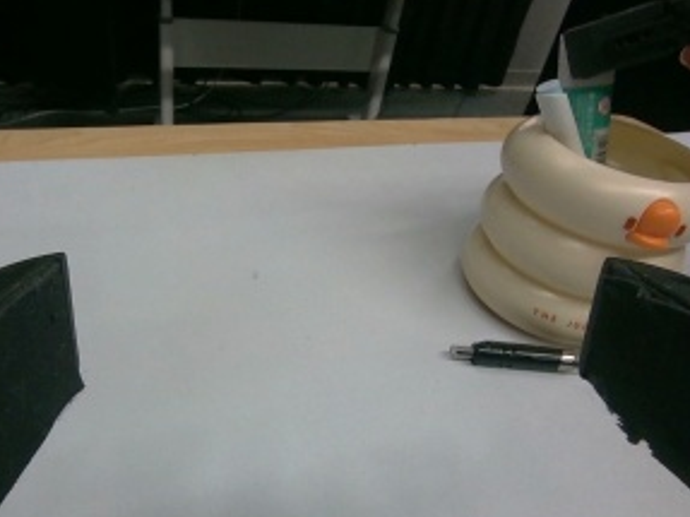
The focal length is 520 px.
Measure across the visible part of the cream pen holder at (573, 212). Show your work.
Real size ≈ 13.0 cm
Opposite edges: (534, 335), (640, 124)
Apparent size = √((640 - 534)² + (335 - 124)²) = 236 px
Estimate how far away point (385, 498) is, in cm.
20.0
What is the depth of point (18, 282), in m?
0.074
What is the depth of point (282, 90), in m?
2.179
